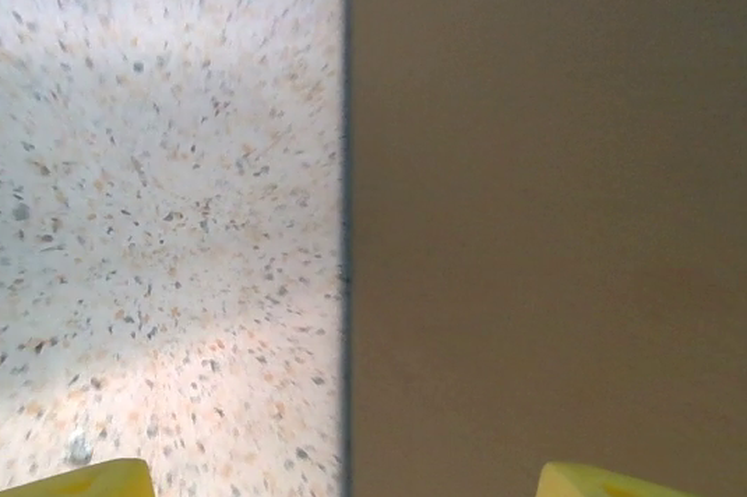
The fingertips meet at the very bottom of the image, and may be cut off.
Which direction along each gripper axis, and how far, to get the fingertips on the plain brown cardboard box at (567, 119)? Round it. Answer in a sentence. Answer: It's 2 in to the right, 2 in up and 3 in forward in the gripper's frame.
